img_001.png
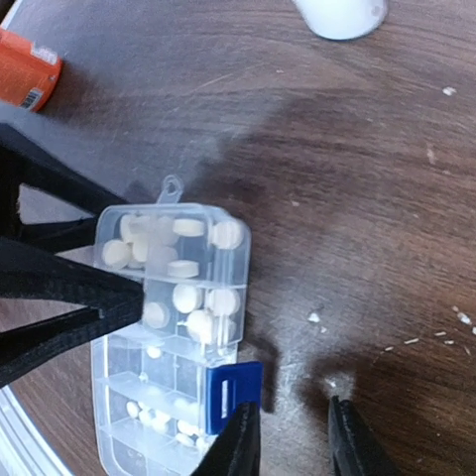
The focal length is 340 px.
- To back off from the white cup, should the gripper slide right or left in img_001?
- Left.
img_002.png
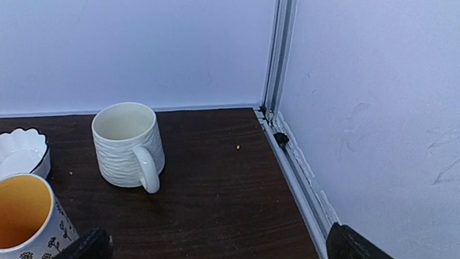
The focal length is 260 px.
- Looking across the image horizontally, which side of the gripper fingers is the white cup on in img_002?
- Left.
